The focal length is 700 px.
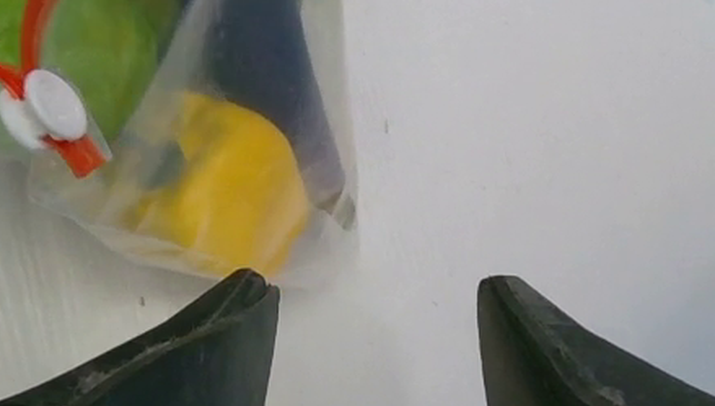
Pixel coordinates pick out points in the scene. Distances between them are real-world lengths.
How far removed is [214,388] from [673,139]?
1.617 feet

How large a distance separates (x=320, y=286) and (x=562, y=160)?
0.192 metres

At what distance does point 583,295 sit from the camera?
45.7 cm

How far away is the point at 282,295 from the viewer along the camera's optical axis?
379 millimetres

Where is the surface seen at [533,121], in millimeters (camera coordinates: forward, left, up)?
(465, -118, 54)

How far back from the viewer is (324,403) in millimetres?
378

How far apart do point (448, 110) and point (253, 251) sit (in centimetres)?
19.8

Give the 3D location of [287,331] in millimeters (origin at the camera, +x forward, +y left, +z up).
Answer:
(377, 37, -68)

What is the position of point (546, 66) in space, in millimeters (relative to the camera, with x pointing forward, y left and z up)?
(477, -130, 94)

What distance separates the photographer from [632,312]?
471mm

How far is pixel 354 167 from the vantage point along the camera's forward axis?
0.404 metres

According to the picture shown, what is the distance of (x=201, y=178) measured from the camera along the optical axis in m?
0.256

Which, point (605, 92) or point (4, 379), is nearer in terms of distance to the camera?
point (4, 379)

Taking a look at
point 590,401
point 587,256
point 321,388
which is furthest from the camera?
point 587,256

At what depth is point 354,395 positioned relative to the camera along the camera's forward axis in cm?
38.5

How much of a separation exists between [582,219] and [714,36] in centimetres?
21.7

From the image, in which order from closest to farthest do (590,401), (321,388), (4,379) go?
(590,401)
(4,379)
(321,388)

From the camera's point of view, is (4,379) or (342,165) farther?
(342,165)

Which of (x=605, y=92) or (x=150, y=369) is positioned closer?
(x=150, y=369)

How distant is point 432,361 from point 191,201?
205 mm

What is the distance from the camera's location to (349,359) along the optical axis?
1.272 feet

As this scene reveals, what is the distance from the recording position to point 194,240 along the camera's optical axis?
261 millimetres
